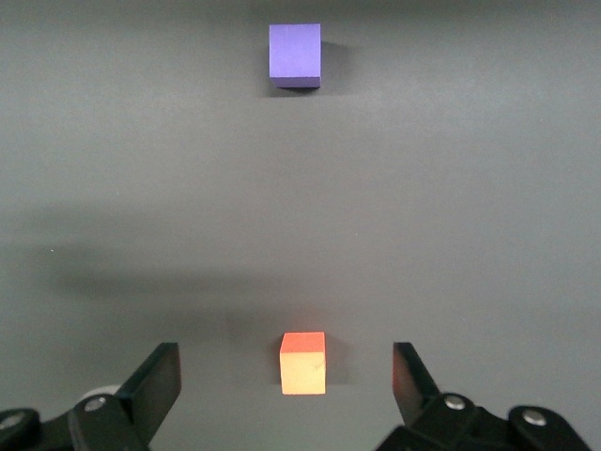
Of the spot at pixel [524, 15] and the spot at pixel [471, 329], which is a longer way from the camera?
the spot at pixel [471, 329]

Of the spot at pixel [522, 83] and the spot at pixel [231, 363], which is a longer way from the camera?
the spot at pixel [231, 363]

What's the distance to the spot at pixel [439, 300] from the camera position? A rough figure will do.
around 53 centimetres

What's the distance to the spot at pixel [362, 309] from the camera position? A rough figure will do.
around 54 centimetres

